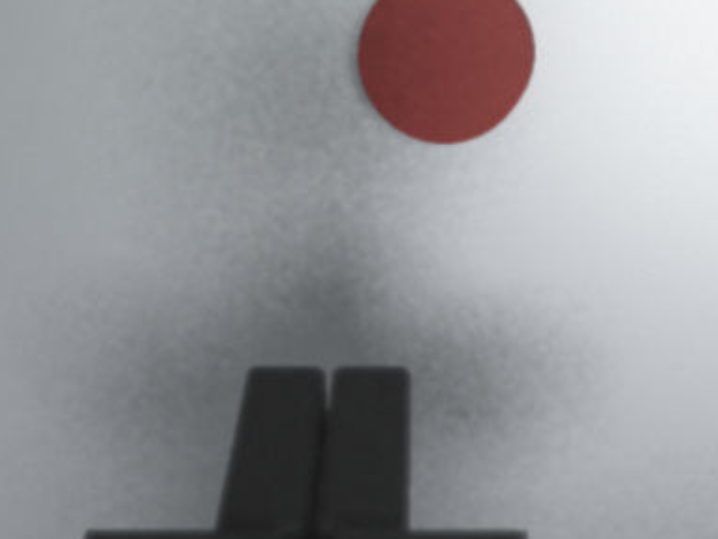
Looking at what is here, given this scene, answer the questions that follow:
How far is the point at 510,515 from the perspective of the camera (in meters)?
0.25

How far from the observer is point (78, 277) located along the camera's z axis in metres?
0.26

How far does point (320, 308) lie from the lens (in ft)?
0.82

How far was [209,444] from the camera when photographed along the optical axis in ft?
0.86

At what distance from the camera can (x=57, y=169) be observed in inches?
9.98

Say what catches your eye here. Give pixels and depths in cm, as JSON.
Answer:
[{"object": "cylinder", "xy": [446, 55], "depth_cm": 21.0}]

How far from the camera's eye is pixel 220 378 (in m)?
0.26

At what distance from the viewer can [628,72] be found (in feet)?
0.73

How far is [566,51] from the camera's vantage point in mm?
225

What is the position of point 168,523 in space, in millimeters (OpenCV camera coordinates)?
(-45, 60, 269)
